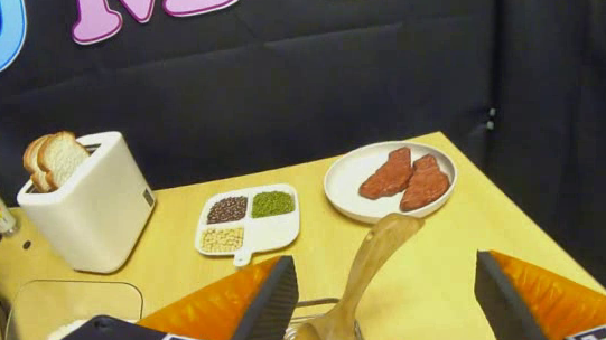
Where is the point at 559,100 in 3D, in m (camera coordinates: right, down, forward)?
(0.554, -0.154, 0.625)

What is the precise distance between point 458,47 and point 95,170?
79.1 centimetres

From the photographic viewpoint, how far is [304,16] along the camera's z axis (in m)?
0.640

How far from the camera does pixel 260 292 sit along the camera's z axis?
0.413 feet

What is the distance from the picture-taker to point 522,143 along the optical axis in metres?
0.778

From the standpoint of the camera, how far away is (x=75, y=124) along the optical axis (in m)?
0.651

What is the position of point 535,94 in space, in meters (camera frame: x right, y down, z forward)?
(0.530, -0.181, 0.682)

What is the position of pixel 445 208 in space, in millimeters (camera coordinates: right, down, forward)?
(191, 66, 466)

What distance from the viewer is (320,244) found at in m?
0.467

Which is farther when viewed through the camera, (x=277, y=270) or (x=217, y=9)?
(x=217, y=9)

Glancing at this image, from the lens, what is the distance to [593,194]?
2.022 ft

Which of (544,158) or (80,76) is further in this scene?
(544,158)

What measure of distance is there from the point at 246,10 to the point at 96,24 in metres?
0.307

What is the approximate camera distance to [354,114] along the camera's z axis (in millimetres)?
773

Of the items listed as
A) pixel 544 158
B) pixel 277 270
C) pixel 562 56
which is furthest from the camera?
pixel 544 158

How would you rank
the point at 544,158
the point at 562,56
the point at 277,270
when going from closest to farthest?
the point at 277,270, the point at 562,56, the point at 544,158

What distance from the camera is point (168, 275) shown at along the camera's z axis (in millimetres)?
459

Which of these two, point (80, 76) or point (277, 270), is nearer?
point (277, 270)

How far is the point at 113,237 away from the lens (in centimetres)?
47.3

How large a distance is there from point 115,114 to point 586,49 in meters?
0.967

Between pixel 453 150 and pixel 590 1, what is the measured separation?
0.444m

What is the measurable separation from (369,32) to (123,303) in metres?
0.708

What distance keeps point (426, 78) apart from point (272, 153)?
1.305 ft
